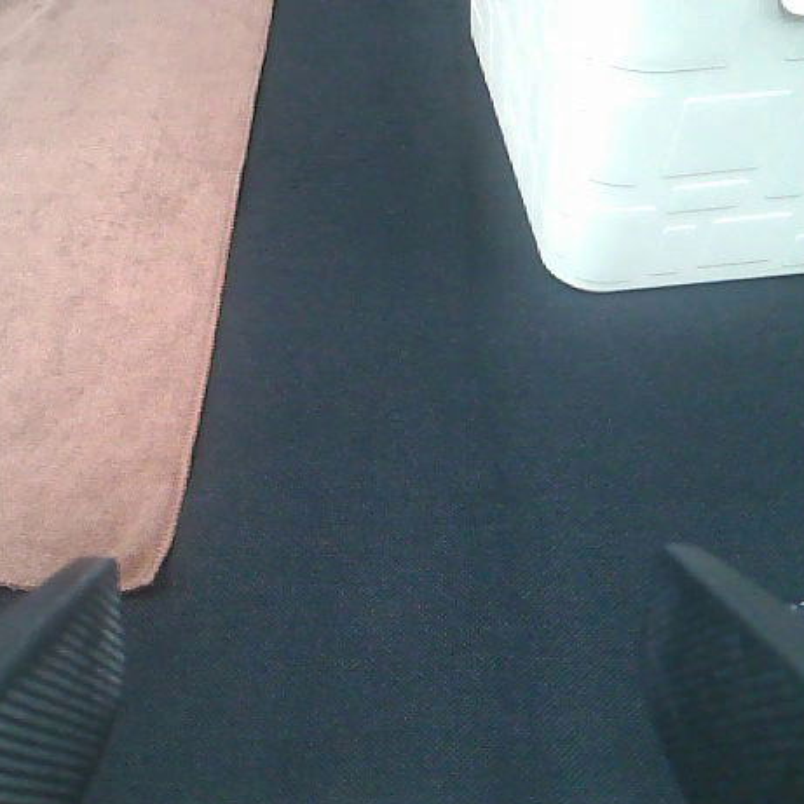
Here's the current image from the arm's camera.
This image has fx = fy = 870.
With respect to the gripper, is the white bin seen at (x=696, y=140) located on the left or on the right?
right
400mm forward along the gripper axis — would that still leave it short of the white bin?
no
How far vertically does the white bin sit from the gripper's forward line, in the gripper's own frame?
up 41mm
